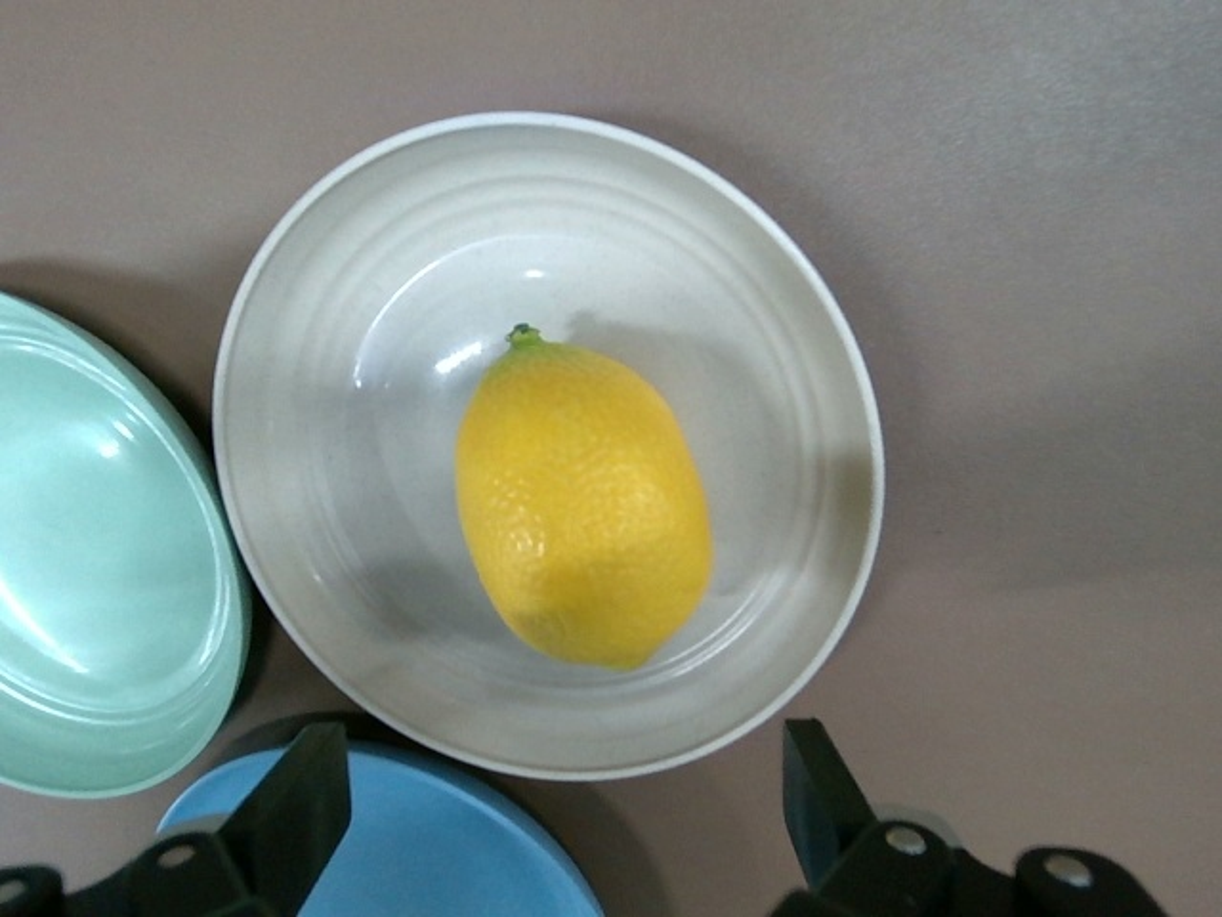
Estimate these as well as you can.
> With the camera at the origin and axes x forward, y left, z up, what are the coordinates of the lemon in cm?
(16.8, 0.7, -1.0)
